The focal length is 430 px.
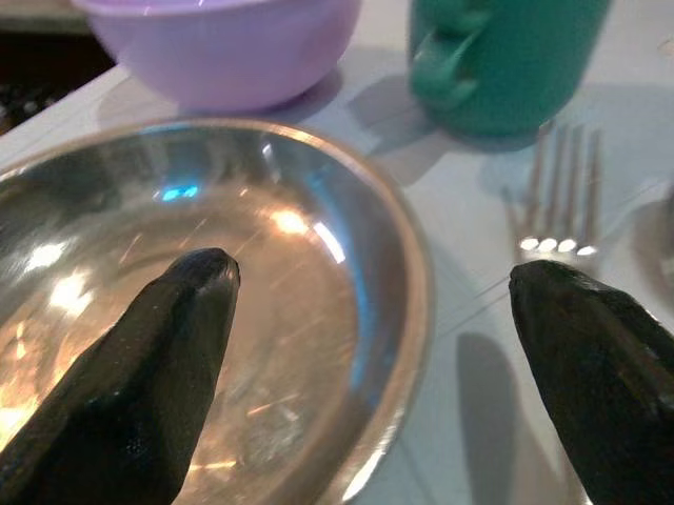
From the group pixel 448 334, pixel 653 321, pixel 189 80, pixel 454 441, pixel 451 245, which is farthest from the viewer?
pixel 189 80

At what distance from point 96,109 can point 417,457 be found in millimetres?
255

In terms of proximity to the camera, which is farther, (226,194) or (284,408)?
(226,194)

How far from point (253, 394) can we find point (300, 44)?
0.451 feet

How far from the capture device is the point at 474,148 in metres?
0.182

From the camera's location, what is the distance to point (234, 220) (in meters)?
0.167

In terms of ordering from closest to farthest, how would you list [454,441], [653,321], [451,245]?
1. [653,321]
2. [454,441]
3. [451,245]

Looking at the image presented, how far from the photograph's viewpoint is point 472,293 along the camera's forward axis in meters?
0.134

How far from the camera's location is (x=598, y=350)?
0.219 ft

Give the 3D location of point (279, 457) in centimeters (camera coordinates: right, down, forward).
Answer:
(-1.5, 5.4, 10.9)

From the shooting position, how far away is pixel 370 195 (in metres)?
0.133

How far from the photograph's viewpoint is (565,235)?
14.7cm

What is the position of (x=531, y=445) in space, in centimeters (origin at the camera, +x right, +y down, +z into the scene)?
(4.6, 4.8, 10.2)

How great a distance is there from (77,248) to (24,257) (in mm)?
17

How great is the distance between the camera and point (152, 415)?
61 millimetres

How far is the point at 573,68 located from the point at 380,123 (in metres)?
0.083

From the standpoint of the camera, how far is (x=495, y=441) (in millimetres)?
103

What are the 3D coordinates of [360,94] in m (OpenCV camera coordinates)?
(0.012, -0.082, 0.227)

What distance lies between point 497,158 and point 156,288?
0.147 meters

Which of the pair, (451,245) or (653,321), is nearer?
(653,321)

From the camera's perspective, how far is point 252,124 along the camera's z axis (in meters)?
0.156

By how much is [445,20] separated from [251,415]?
0.134m
